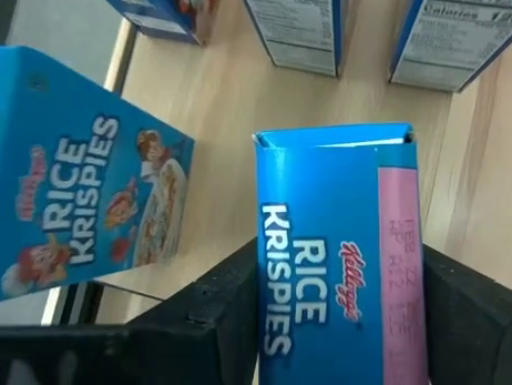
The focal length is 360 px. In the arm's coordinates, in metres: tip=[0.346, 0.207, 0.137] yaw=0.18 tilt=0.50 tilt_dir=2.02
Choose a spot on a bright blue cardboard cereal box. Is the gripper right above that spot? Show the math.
Bright blue cardboard cereal box: pixel (68, 164)
Spot straight below the gripper: (334, 251)
Offset right in the image ≈ -0.087 m
Offset up in the image ≈ 0.028 m
Image right, in the arm's axes = (cos(yaw), sin(yaw)) = (cos(0.18), sin(0.18)) = (0.984, 0.179)
Image up, in the arm's axes = (-sin(yaw), cos(yaw)) = (-0.179, 0.984)
Move = offset right · image right + offset up · image up = -0.087 · (0.984, 0.179) + 0.028 · (-0.179, 0.984) = (-0.091, 0.012) m
Goal = tip + move = (0.346, 0.207) + (-0.091, 0.012) = (0.255, 0.219) m
Length of the move = √((-0.091)² + 0.012²) = 0.092 m
Lined up (within 0.02 m)? 0.092 ≥ 0.02, so no
